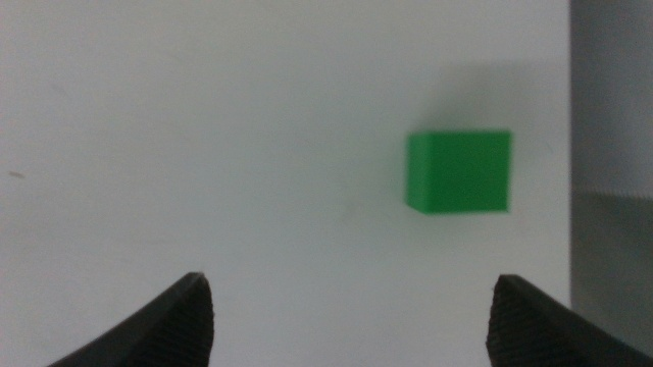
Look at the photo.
[request] How far ahead of the fingertips, in the direction they point, is the green cube?
[reply] 6.0 inches along the approach axis.
[request] The gripper must shift which way to line up with the green cube, left or right?
[reply] It's right for the green cube.
